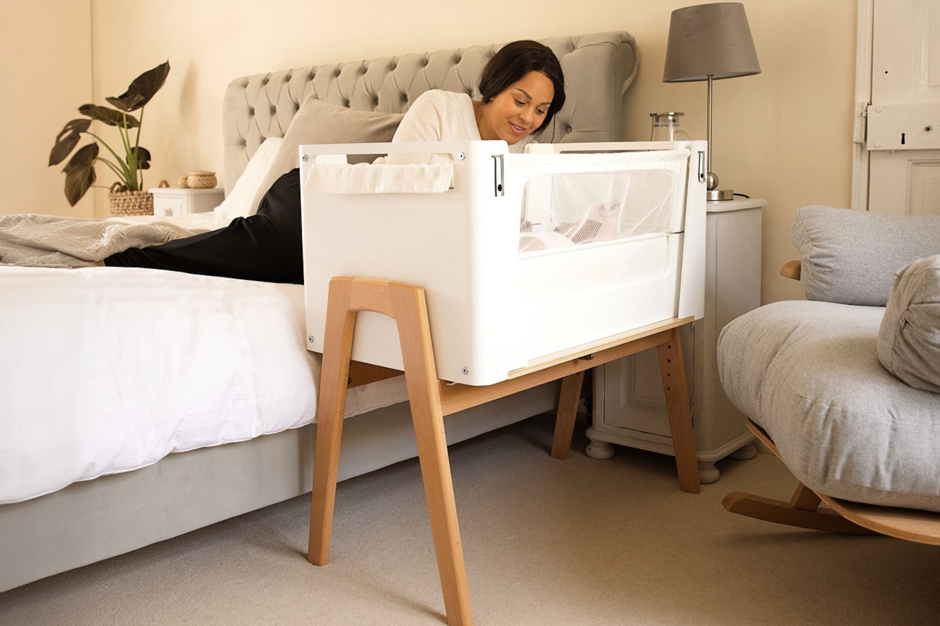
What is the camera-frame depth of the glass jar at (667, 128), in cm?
186.1
